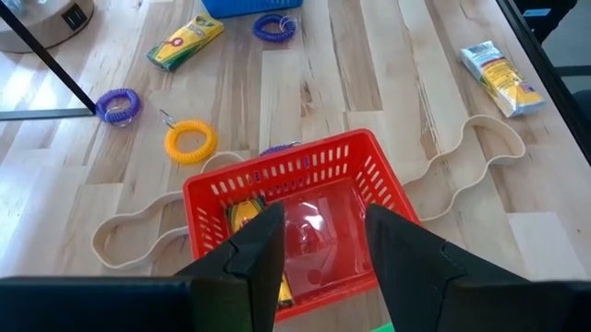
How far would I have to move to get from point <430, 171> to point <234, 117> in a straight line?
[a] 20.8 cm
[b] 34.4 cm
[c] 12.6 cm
a
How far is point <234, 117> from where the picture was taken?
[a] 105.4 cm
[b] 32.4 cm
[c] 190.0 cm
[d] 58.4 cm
b
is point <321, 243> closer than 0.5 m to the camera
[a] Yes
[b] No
a
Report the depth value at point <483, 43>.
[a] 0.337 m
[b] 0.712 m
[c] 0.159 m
a
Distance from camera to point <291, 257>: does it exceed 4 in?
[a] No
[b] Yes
b
